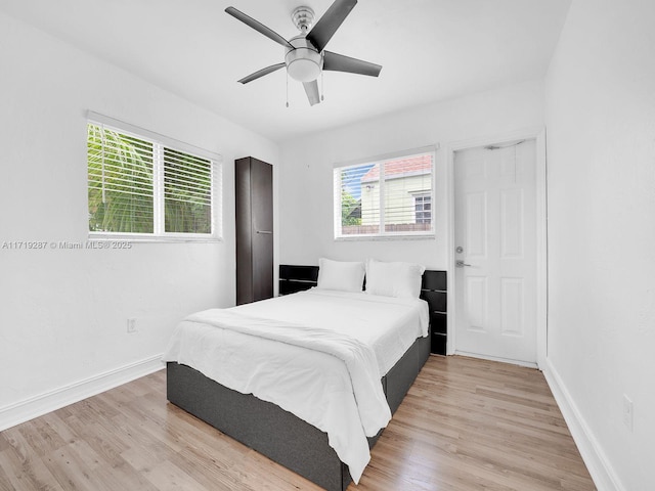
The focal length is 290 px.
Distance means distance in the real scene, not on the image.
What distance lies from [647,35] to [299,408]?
6.63 ft

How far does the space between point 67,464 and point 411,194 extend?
3388 millimetres

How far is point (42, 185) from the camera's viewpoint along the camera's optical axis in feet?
6.84

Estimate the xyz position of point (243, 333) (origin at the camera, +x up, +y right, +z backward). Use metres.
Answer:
(-0.54, -0.52, -1.81)

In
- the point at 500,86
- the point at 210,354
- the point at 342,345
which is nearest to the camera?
the point at 342,345

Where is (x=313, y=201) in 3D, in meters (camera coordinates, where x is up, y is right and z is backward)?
(0.60, -0.19, -3.98)

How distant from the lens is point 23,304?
2000mm

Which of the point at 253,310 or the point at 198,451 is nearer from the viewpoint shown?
the point at 198,451

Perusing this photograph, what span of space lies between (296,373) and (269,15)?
7.26 ft

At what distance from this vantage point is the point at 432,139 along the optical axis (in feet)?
10.4

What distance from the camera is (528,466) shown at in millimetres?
1503

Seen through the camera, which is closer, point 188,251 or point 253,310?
point 253,310

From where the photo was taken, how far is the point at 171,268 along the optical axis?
9.68 feet

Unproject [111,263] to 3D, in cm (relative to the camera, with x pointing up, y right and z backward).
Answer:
(-15, -181, -247)

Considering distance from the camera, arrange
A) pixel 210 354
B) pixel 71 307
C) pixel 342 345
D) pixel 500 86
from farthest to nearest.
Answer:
pixel 500 86 → pixel 71 307 → pixel 210 354 → pixel 342 345

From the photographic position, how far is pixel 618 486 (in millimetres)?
1210

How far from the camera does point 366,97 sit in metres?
3.02

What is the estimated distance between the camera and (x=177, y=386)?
2.07 meters

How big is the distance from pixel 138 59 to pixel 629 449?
3781 mm

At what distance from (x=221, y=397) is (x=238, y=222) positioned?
225 centimetres

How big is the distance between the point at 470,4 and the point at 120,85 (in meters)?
2.76

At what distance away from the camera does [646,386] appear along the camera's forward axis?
3.43ft

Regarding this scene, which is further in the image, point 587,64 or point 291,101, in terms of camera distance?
point 291,101
